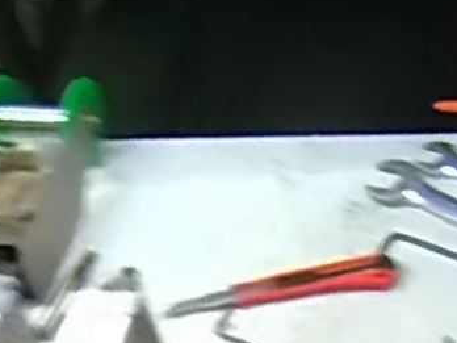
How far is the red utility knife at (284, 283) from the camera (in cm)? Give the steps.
Edge pixels: (171, 306), (397, 276)
Physical size across the line of sight ≈ 15.4 cm
Size in the image = √((397 - 171)² + (306 - 276)²) = 228 px
Focal length ≈ 920 px
Distance from the camera = focal length × physical size / size in the image = 920 × 15.4 / 228 = 62.1 cm
